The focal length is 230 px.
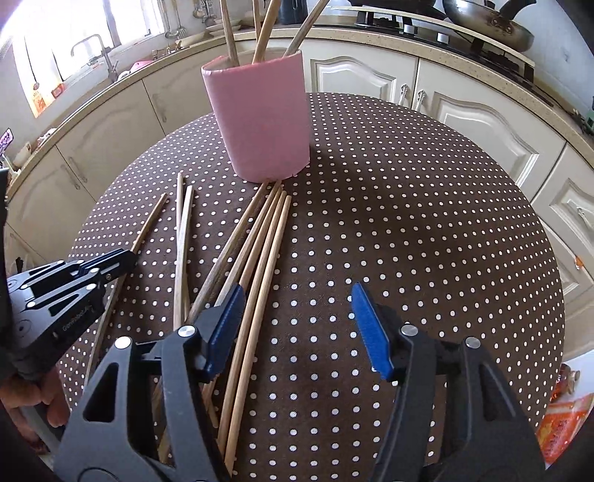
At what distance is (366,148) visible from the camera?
8.92 inches

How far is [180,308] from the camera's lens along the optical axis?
0.13 m

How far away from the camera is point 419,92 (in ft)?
1.40

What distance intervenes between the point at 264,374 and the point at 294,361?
2.0 centimetres

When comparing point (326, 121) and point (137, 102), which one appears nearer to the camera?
point (326, 121)

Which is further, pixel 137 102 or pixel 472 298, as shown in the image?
pixel 137 102

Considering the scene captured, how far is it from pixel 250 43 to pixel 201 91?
0.30m

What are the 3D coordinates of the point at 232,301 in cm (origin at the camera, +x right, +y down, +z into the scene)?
(-3.0, 3.3, 9.9)

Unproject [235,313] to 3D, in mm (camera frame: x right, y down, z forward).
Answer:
(-29, 38, 98)

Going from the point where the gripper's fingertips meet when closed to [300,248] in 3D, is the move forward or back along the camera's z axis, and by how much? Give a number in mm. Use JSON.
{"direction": "forward", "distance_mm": 32}

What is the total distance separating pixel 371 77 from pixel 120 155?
0.94 meters

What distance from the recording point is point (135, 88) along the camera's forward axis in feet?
1.87

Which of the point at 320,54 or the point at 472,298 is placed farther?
the point at 320,54

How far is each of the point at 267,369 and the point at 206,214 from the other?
13.6 cm

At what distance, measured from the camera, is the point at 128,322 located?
0.13m

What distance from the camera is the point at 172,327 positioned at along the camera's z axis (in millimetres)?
131

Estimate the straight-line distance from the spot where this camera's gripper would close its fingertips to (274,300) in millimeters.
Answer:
22

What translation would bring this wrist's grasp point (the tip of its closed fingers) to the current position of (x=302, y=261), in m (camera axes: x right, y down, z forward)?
(0.002, -0.015, 0.027)

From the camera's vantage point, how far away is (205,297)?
13.9 cm

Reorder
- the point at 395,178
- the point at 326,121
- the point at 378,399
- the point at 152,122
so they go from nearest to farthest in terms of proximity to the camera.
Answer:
the point at 378,399, the point at 395,178, the point at 326,121, the point at 152,122

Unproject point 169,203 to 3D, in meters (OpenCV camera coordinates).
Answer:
(-0.128, -0.026, 0.203)

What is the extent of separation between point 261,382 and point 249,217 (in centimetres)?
12.3

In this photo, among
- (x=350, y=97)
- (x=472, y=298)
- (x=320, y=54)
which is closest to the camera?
(x=472, y=298)

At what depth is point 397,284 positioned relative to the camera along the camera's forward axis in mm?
139

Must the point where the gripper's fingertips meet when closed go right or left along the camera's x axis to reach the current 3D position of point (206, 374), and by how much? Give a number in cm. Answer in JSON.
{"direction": "left", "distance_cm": 3.2}

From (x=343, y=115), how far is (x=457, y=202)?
18.4cm

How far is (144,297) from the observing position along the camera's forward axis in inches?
5.72
